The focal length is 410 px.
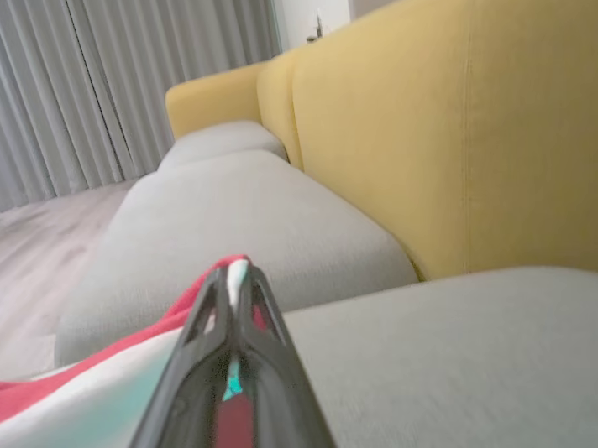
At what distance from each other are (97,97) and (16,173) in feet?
3.20

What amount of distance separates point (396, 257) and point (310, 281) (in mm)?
140

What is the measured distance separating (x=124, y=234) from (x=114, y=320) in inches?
12.02

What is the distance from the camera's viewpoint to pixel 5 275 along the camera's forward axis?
68.92 inches

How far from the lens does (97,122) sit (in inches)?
129.77

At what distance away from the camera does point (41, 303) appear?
140.3 cm

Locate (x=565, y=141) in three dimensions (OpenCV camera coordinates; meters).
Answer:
(0.303, -0.094, 0.529)

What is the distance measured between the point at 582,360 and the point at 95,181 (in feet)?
12.16

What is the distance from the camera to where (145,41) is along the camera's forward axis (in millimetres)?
3215

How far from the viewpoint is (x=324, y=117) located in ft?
3.65

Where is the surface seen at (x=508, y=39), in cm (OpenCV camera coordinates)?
(22.5, -20.1, 49.7)

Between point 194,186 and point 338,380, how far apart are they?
858 millimetres

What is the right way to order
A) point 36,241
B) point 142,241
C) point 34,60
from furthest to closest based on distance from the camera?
point 34,60, point 36,241, point 142,241

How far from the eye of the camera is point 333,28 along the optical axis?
6.399ft

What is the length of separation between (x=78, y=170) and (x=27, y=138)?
1.585 feet

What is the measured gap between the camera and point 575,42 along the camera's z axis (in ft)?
1.64

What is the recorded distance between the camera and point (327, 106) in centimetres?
105.6

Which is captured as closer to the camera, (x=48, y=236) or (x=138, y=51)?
(x=48, y=236)

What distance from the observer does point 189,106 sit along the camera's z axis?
2.69 m

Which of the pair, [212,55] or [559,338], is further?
[212,55]

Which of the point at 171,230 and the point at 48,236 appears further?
the point at 48,236

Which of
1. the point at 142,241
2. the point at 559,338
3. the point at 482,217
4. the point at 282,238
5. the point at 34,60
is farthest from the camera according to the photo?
the point at 34,60

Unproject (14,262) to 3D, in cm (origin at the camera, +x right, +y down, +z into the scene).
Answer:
(-143.9, 19.0, 189.8)
